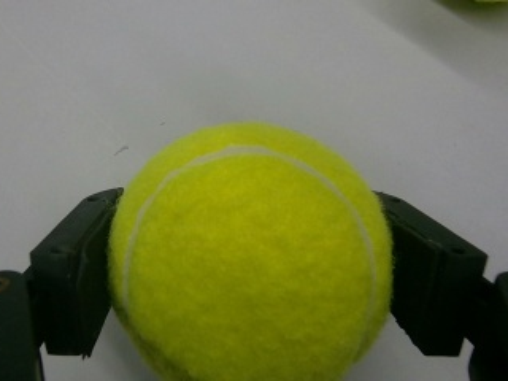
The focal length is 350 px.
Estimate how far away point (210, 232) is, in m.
0.060
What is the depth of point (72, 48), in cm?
15.1
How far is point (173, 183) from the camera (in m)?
0.064
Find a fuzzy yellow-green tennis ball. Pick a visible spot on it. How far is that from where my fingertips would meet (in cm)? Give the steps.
Where the fingertips would meet: pixel (237, 210), depth ≈ 11.2 cm
Fuzzy yellow-green tennis ball: pixel (250, 261), depth ≈ 5.9 cm
Forward = object depth - fingertip depth = 5.9 - 11.2 = -5.3 cm
Right of the fingertips ≈ -0.2 cm
Down from the fingertips ≈ 0.6 cm
Straight-line distance = √(forward² + right² + down²) = √((-5.3)² + (-0.2)² + 0.6²) = 5.3 cm
